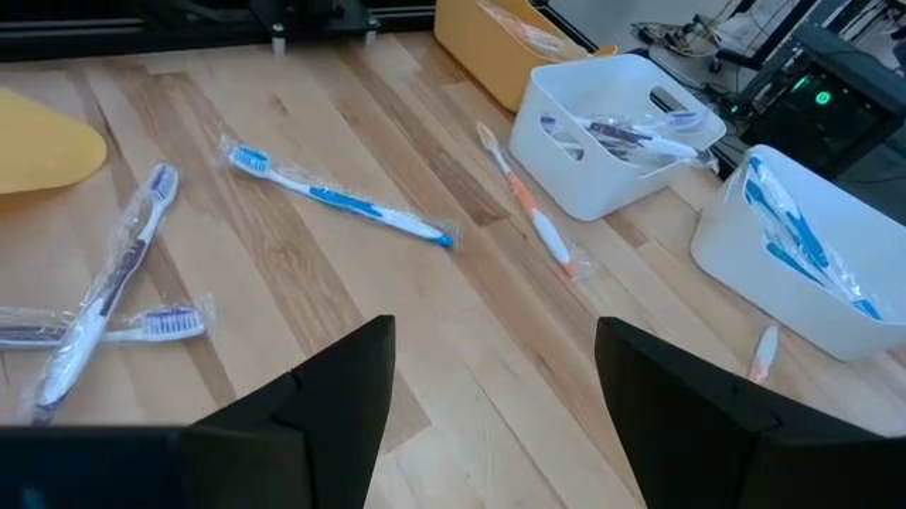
which direction should the robot hand go, and how much, to face the blue-and-white toothbrush @ (249,160) straight on
Measure in m. Format: JSON Count right and up as positive.
=> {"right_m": -0.165, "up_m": 0.002}
Determine whether the white toothbrush @ (79,340) is within 0.1 m of the end-effector fingertips. Format: JSON
=> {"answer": false}
How far to the left or right of where the gripper is pointing is the orange-and-white toothbrush @ (545,228) in m? Format: JSON Positive means right.
=> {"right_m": 0.071}
How far must I push the gripper forward so the fingertips line up with the blue-and-white toothbrush @ (249,160) in m? Format: JSON
=> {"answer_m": 0.255}
